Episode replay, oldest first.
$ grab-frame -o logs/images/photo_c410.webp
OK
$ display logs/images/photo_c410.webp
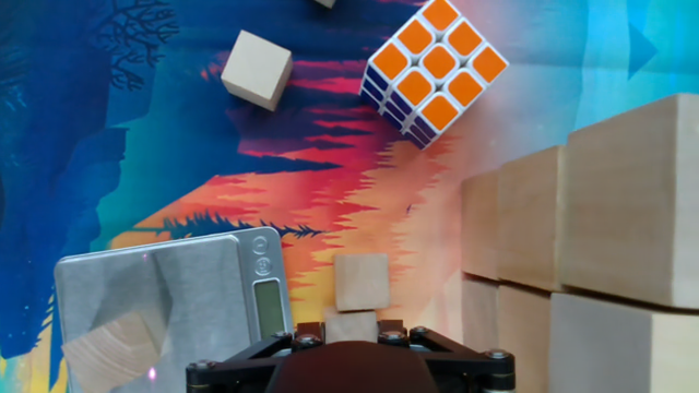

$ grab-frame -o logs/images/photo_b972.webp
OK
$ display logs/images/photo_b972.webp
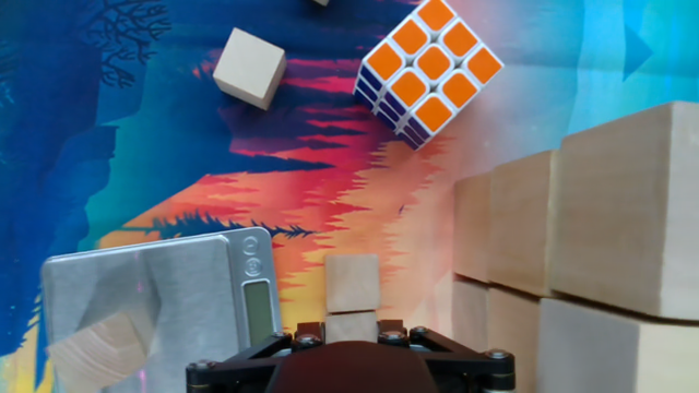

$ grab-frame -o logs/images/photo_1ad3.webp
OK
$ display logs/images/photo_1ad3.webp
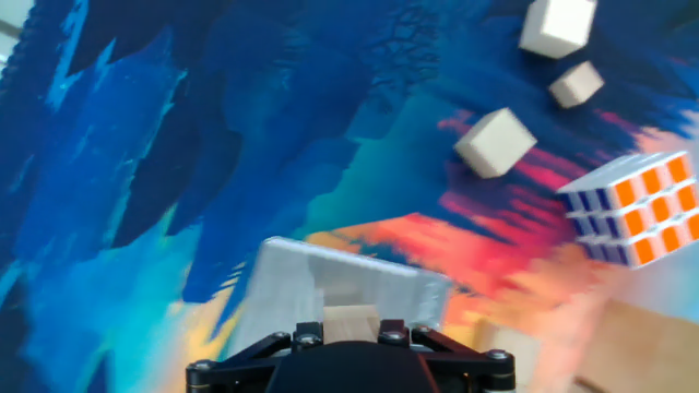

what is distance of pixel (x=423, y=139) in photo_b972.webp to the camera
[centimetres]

about 27.3 cm

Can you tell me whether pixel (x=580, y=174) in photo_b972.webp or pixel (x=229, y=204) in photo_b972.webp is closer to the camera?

pixel (x=580, y=174) in photo_b972.webp

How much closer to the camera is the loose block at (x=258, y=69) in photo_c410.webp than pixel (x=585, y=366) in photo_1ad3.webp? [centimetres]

6.6 cm

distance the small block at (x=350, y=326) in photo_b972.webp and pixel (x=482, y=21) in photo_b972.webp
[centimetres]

about 21.0 cm

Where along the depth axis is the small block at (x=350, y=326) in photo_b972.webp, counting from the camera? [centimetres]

about 27.4 cm

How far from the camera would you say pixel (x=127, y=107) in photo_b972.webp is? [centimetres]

about 29.6 cm

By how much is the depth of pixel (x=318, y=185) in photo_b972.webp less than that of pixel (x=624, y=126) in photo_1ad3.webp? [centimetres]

4.8 cm

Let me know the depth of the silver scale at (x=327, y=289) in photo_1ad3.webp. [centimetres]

about 31.0 cm

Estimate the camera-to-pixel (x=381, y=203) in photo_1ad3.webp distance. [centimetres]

about 32.9 cm

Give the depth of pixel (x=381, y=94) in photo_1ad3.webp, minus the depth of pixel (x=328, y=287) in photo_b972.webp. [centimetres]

5.0 cm

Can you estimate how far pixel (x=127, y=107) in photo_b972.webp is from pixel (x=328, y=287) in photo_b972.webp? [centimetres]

about 16.1 cm

